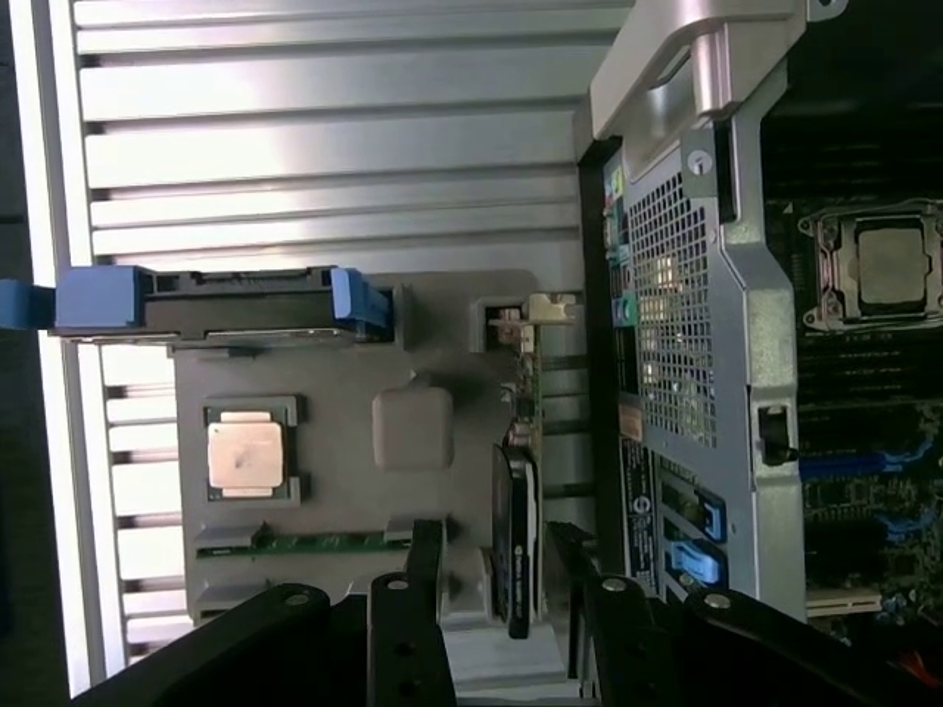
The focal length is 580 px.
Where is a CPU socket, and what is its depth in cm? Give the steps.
Location: (878, 254)
Opposite edges: (871, 209), (874, 327)
Size in the image = √((874 − 871)² + (327 − 209)²) = 118 px
Actual size ≈ 7.0 cm
Distance = focal length × actual size / size in the image = 580 × 7.0 / 118 = 34.4 cm
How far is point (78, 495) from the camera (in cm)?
35.6
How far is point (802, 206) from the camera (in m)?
0.34
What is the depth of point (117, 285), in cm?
19.3
